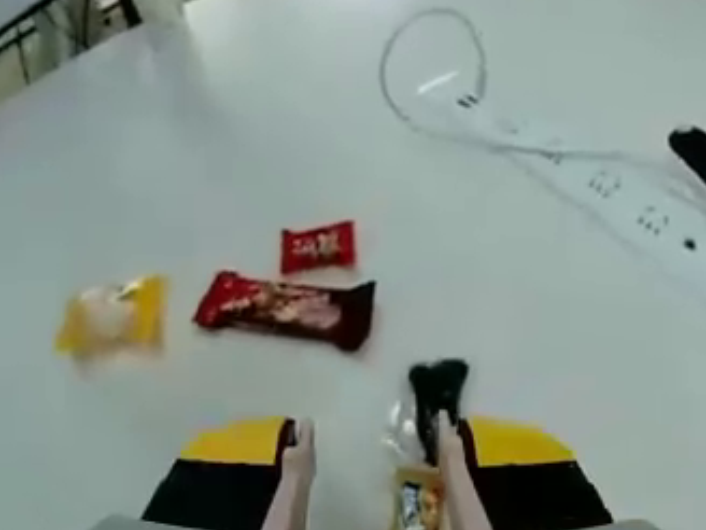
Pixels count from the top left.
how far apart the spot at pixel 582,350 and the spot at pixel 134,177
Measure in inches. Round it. 13 in
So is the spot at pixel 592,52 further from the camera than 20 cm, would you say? Yep
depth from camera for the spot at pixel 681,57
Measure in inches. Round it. 14 in
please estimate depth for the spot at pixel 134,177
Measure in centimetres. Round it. 33 cm
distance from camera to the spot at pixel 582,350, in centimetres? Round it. 21 cm
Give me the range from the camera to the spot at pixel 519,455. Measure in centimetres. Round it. 9 cm
